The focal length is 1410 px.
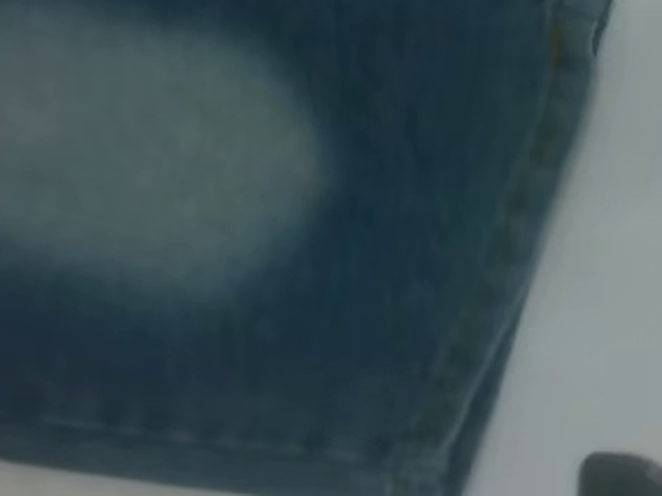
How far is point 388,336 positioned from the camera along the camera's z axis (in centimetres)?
46.2

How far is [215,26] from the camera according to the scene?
1.675ft

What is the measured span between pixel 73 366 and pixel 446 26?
172 mm

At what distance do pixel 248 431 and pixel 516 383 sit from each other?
0.088m

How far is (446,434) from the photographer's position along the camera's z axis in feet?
1.463

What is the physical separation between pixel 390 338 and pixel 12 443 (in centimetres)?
13.2

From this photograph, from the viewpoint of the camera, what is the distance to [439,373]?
453 millimetres

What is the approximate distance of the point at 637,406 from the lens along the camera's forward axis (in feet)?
1.433

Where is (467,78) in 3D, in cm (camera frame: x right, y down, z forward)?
(4.6, -5.8, 48.0)

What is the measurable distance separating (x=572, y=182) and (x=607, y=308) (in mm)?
45

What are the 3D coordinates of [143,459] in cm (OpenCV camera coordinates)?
(-6.1, 6.9, 47.5)

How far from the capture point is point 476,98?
1.565 ft

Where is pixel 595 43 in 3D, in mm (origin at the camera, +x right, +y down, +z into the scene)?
(90, -70, 474)

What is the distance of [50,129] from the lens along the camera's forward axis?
1.705 ft

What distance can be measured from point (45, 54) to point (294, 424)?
17.2 cm

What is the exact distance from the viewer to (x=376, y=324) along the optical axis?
0.464 m

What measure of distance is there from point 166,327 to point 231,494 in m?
0.061

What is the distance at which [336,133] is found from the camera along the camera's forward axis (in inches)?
19.15
